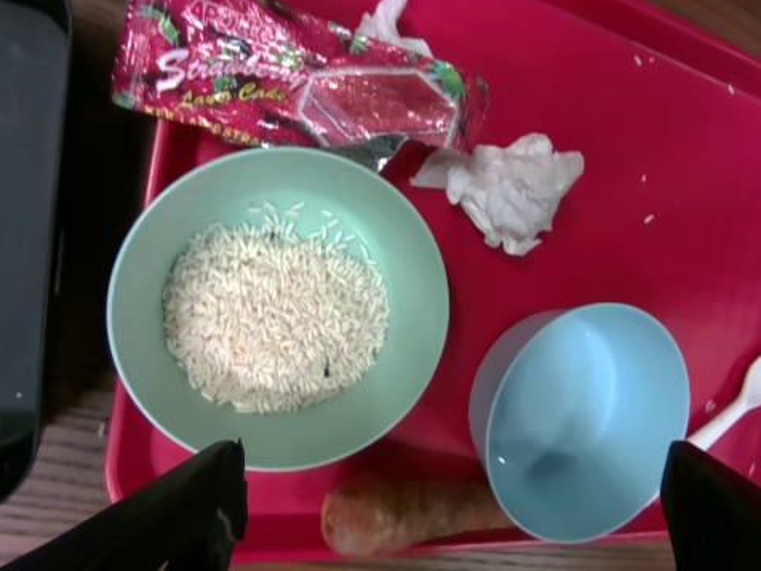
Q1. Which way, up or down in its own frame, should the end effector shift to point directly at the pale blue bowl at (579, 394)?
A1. Down.

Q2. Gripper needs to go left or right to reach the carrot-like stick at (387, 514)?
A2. Left.

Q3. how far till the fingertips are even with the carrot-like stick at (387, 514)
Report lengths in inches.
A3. 3.4 in.

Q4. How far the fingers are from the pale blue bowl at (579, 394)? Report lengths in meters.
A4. 0.215 m.

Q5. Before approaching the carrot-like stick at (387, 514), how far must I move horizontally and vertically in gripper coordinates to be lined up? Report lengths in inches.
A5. 1.2 in left; 4.5 in down.

